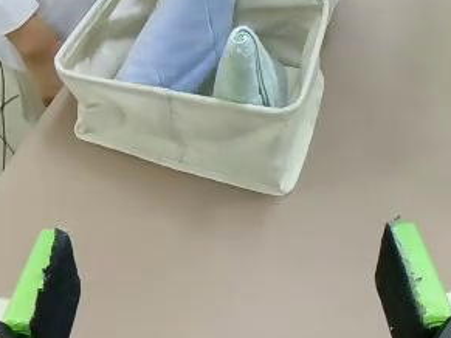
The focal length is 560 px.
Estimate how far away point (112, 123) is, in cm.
64.5
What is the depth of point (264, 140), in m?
0.58
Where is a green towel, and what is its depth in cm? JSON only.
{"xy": [251, 78], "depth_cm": 55.3}
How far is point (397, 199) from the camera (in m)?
0.63
